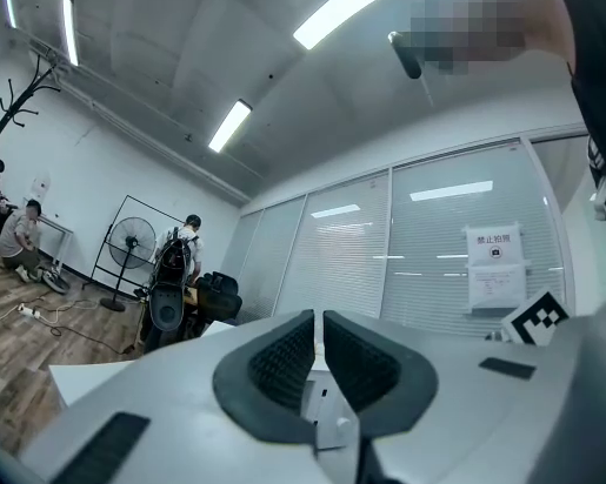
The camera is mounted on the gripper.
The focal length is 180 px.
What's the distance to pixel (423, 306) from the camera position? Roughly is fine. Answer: 100 centimeters or so.
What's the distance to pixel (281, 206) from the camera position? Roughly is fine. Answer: 289 centimeters or so.
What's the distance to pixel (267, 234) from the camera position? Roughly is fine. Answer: 292 centimeters or so.
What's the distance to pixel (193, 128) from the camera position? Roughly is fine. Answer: 350 centimeters or so.
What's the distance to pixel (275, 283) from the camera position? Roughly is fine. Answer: 229 centimeters or so.
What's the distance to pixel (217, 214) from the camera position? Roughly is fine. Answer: 412 centimeters or so.
